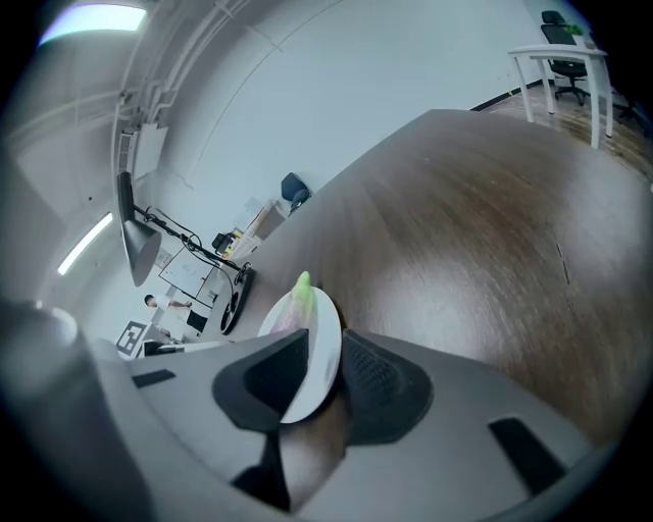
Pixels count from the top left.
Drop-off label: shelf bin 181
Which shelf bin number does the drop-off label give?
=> The label gives shelf bin 181.
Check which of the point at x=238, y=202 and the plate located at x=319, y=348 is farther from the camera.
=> The point at x=238, y=202.
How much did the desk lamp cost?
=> Can't tell from the photo.
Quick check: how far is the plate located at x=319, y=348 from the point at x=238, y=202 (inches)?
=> 114.7 inches.
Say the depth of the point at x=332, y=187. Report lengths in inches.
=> 15.5 inches.
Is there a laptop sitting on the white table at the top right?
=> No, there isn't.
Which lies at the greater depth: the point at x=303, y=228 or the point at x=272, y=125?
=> The point at x=272, y=125.
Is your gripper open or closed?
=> It's open.
